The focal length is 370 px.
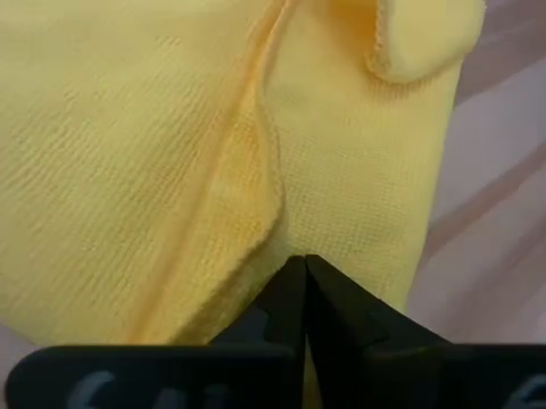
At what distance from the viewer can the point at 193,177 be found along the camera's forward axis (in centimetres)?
10.4

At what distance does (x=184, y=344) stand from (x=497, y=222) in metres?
0.119

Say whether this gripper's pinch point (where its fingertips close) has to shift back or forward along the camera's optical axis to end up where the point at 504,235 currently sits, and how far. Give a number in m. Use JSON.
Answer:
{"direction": "forward", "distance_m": 0.028}

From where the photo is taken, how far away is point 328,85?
128 mm

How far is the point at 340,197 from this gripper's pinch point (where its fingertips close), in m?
0.027

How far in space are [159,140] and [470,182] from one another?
4.45 inches

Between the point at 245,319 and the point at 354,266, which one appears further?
the point at 354,266

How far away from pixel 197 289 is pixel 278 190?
0.036 meters

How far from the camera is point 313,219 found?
111 mm

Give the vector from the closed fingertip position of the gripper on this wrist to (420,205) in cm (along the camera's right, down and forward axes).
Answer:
(4.1, -2.0, 1.4)

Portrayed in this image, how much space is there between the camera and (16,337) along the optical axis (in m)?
0.081

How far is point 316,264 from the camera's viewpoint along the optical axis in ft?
0.319

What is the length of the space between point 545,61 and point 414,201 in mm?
125

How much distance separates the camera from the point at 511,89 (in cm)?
16.5

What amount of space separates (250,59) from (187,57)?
20mm

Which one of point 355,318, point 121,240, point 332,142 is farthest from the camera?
point 332,142

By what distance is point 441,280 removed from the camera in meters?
0.122

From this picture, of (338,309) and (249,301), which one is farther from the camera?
(249,301)

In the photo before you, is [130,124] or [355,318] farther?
[130,124]

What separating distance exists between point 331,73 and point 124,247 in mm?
90

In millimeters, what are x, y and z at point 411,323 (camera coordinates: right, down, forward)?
(24, 21, 65)

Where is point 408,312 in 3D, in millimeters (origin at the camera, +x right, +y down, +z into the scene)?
(42, 34, 114)

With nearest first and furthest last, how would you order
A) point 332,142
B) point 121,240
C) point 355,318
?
point 355,318 < point 121,240 < point 332,142

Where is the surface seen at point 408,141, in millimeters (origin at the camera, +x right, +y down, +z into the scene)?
(48, -22, 130)

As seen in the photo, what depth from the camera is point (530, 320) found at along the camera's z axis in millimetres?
129

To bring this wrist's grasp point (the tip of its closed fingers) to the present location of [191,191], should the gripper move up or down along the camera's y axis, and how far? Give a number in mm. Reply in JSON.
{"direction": "up", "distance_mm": 24}

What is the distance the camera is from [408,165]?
0.127 meters
